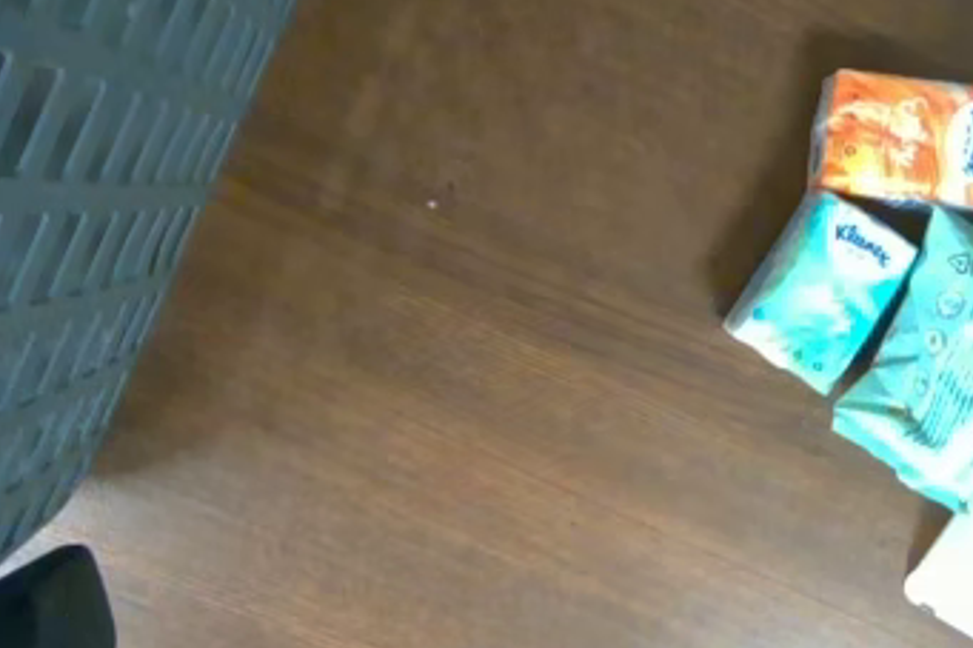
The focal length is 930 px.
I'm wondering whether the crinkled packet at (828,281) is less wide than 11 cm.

Yes

